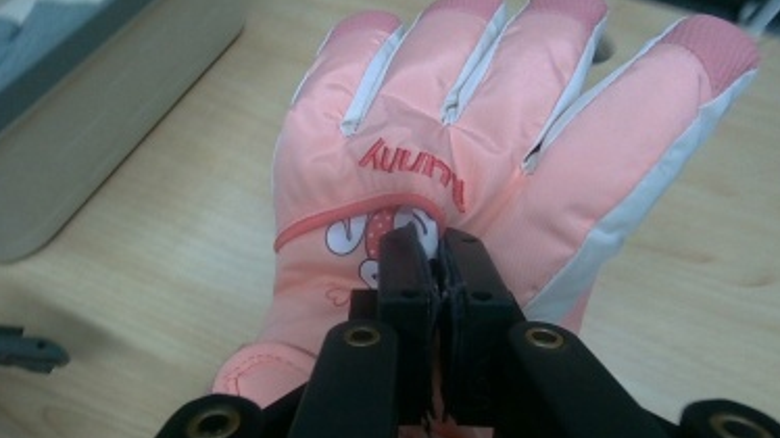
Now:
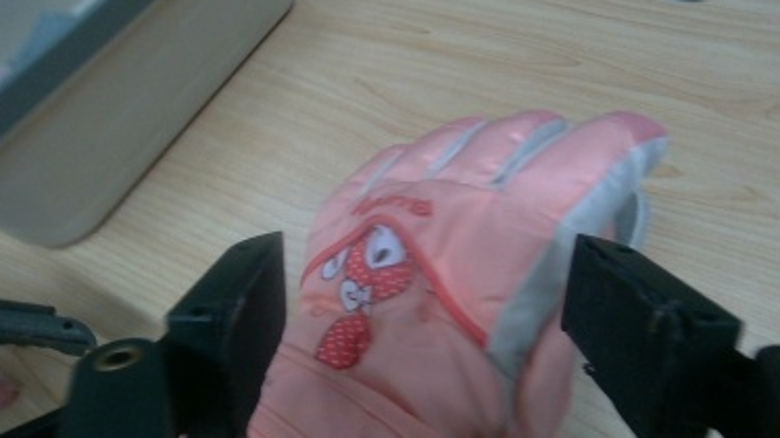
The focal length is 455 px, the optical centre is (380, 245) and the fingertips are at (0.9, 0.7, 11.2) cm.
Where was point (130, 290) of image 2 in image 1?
[87, 307]
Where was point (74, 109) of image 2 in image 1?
[38, 129]
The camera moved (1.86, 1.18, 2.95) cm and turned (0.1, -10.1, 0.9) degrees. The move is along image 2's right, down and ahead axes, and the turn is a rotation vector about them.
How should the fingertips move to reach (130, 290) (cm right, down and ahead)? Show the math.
In image 1: (87, 307)
Lens distortion: small
Corrected for the turn = (87, 307) rotated by (-0.1, 10.1, -0.9) degrees = (191, 306)
Shift in x = 191 - 130 = 61 px
Pixels from centre = 191 - 380 = -189 px
Depth = (focal length * move right - pixels from centre * move ahead) / shift = (455 * 1.86 - (-189) * 2.95) / 61 = (846.3 - (-557.55)) / 61 = 1403.85 / 61 = 23.0 cm
Right of the camera ≈ -12.8 cm
Down from the camera ≈ 2.3 cm
From the fingertips = (right, down, depth) - fingertips = (-12.8, 2.3, 23.0) - (0.9, 0.7, 11.2) = (-13.7, 1.6, 11.8) cm
Between the fingers? no
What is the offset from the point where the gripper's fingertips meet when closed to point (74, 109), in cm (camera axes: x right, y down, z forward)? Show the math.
In image 1: (38, 129)
Lens distortion: small
Corrected for the turn = (38, 129) rotated by (-0.1, 10.1, -0.9) degrees = (148, 146)
Shift in x = 148 - 74 = 74 px
Pixels from centre = 148 - 380 = -232 px
Depth = (focal length * move right - pixels from centre * move ahead) / shift = (455 * 1.86 - (-232) * 2.95) / 74 = (846.3 - (-684.4)) / 74 = 1530.7 / 74 = 20.7 cm
Right of the camera ≈ -14.1 cm
Down from the camera ≈ -6.3 cm
From the fingertips = (right, down, depth) - fingertips = (-14.1, -6.3, 20.7) - (0.9, 0.7, 11.2) = (-15.0, -7.0, 9.5) cm
Between the fingers? no
